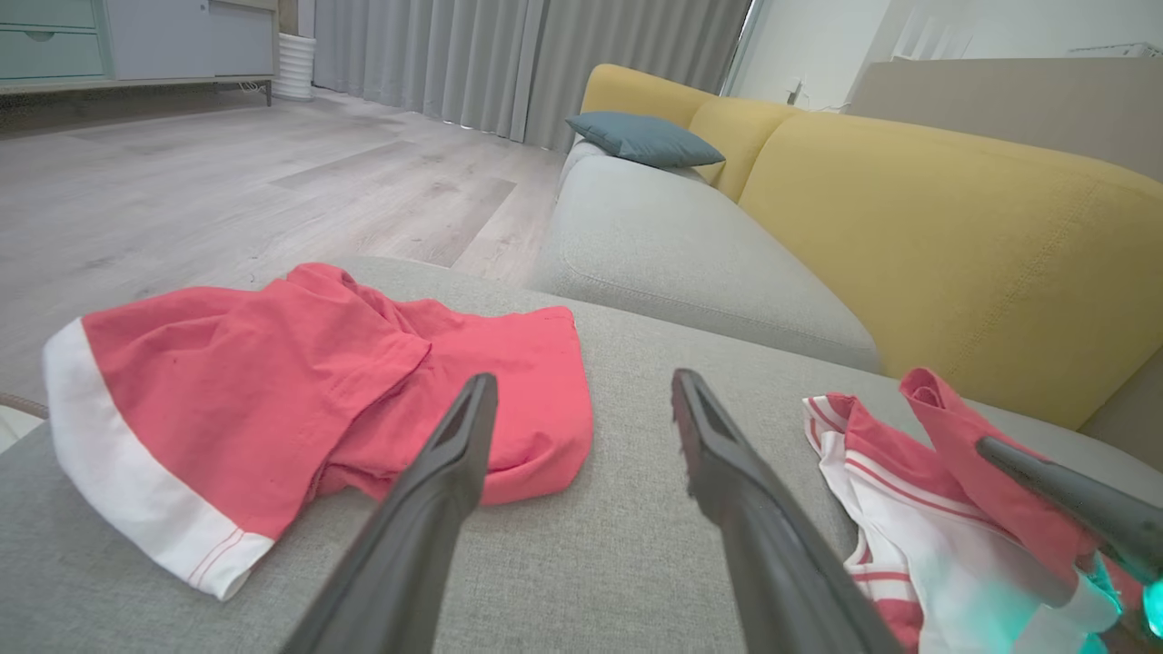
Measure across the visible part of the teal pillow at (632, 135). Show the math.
Actual size ~ 64.4 cm
Endpoints: (566, 119), (723, 159)
Size in pixels = sqrt((723 - 566)**2 + (159 - 119)**2) = 162 px
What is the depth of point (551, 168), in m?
2.865
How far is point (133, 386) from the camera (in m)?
0.189
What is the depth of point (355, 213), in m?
1.454
